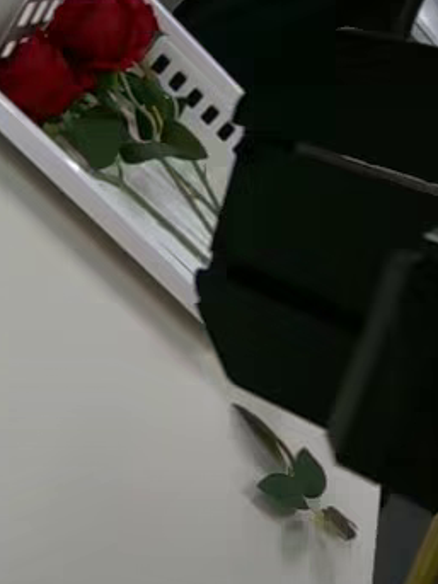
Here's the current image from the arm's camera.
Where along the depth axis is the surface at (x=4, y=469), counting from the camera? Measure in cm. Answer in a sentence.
From where the picture was taken, the surface at (x=4, y=469) is about 36.6 centimetres away.

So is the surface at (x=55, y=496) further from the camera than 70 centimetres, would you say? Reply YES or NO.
NO

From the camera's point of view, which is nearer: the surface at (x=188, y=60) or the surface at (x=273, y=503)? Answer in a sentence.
Between the surface at (x=188, y=60) and the surface at (x=273, y=503), the one that comes first in depth is the surface at (x=273, y=503).

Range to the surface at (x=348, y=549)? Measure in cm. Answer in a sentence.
Along the camera's viewing axis, the surface at (x=348, y=549) is 55.3 centimetres out.

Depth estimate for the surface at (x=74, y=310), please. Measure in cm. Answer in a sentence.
Judging by eye, the surface at (x=74, y=310) is 50.0 centimetres from the camera.

